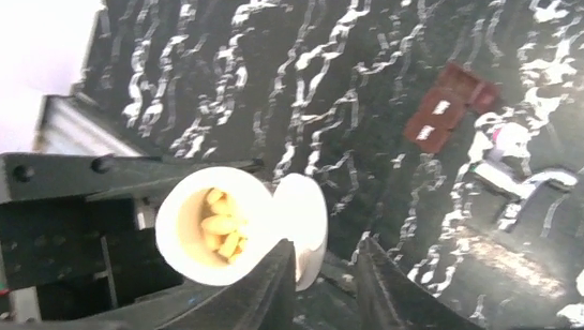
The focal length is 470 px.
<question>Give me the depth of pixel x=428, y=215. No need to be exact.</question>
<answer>19 inches</answer>
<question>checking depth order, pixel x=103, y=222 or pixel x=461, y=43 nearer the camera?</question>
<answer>pixel x=103, y=222</answer>
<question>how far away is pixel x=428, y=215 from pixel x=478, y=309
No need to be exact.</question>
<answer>4 inches</answer>
